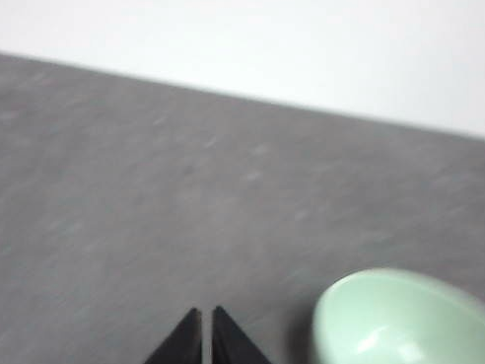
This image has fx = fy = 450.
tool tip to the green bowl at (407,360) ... 24.2cm
